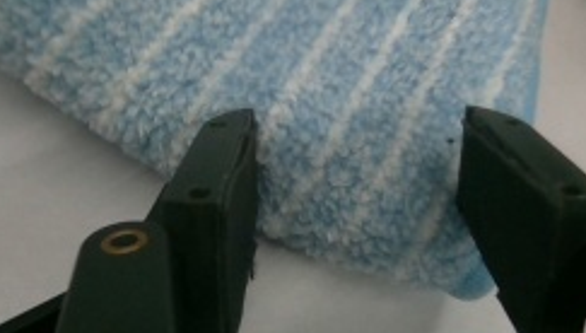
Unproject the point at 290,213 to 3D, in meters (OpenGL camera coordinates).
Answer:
(0.000, -0.009, -0.098)

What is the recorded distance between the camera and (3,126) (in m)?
0.110

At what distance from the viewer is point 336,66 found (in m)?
0.108

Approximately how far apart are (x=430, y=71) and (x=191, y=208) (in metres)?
0.070

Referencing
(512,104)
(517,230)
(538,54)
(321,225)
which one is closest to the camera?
(517,230)

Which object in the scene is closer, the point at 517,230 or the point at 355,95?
the point at 517,230

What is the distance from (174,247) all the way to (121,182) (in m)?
0.041

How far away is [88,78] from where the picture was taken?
9.3cm

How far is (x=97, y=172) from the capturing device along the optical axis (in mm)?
110

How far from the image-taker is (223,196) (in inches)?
2.71

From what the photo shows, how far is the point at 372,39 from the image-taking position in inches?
4.51

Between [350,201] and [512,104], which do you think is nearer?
[350,201]

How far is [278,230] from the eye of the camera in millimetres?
99

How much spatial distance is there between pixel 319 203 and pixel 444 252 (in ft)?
0.084

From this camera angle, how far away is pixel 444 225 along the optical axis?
101 mm

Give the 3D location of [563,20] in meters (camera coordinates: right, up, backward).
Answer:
(0.092, 0.049, -0.172)

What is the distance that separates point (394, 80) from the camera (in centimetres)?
11.0

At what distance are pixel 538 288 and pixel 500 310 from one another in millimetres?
65

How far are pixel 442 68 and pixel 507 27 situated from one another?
0.113 ft

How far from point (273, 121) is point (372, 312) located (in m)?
0.052

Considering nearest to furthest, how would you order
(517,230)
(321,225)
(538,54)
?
(517,230), (321,225), (538,54)

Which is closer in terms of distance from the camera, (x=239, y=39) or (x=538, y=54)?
(x=239, y=39)

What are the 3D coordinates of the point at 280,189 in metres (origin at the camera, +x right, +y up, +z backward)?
(-0.002, -0.004, -0.098)
